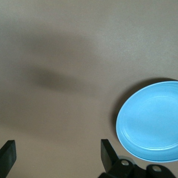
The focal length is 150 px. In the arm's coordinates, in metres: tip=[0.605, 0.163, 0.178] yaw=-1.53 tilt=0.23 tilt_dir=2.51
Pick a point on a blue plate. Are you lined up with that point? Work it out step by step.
Blue plate: pixel (157, 122)
Where the gripper would land: (74, 91)
Error right in the picture: about 0.190 m
Error up in the picture: about -0.066 m
Picture right, in the arm's axes = (cos(yaw), sin(yaw)) = (cos(-1.53), sin(-1.53)) = (0.041, -0.999)
Picture up, in the arm's axes = (-sin(yaw), cos(yaw)) = (0.999, 0.041)
Move = error right * picture right + error up * picture up = 0.190 * (0.041, -0.999) + (-0.066) * (0.999, 0.041) = (-0.058, -0.193) m
Goal = tip + move = (0.605, 0.163) + (-0.058, -0.193) = (0.547, -0.030) m
Length of the move = sqrt((-0.058)^2 + (-0.193)^2) = 0.202 m
Lined up (within 0.02 m)? 0.202 >= 0.02, so no
